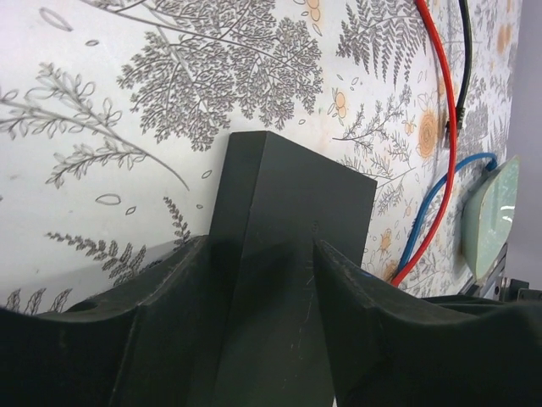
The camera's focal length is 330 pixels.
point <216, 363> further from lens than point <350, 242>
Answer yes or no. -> No.
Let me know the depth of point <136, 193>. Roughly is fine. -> Roughly 13 centimeters.
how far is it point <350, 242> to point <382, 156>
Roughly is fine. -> Looks like 10 centimeters.
